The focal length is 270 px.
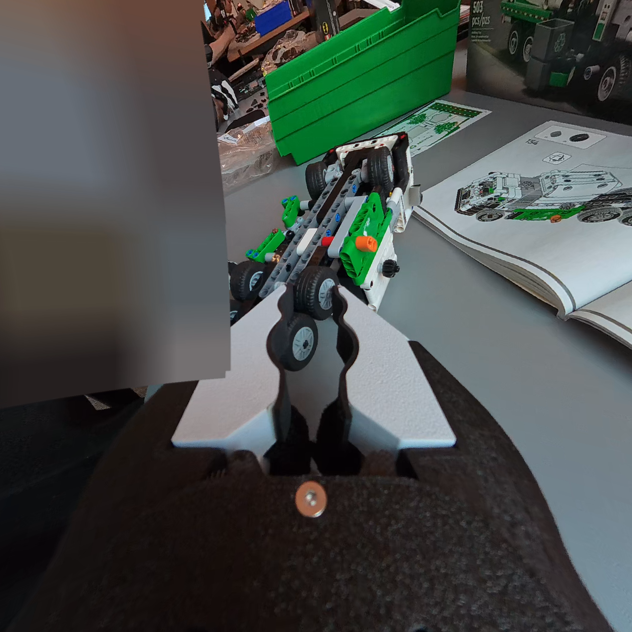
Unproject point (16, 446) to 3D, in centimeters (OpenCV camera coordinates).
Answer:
(-21.6, 9.4, 19.1)

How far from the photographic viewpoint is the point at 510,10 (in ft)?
0.97

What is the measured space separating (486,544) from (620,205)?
258mm

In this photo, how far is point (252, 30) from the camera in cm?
243.5

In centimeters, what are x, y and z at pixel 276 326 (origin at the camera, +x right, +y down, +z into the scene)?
(-1.5, 0.4, 10.2)

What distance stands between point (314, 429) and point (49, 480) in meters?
0.21

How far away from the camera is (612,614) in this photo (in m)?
0.11

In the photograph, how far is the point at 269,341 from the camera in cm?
9.5

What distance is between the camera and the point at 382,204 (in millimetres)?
185

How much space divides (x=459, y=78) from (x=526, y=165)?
297mm

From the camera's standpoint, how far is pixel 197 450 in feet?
0.20

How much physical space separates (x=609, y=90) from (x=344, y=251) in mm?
325

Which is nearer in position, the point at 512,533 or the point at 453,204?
the point at 512,533

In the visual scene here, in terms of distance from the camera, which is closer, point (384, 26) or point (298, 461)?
point (298, 461)

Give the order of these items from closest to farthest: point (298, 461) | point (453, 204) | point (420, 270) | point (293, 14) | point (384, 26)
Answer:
point (298, 461)
point (420, 270)
point (453, 204)
point (384, 26)
point (293, 14)

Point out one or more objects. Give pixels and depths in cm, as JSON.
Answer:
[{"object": "partly built lego truck", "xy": [342, 222], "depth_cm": 17.2}, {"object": "sticker sheet", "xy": [434, 126], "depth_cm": 37.4}, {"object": "grey table", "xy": [479, 359], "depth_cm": 17.9}, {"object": "green bin", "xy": [359, 75], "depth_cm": 37.7}, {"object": "open instruction booklet", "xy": [530, 212], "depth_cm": 22.3}]

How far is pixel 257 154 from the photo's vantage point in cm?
49.6

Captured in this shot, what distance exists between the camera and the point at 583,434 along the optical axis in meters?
0.14
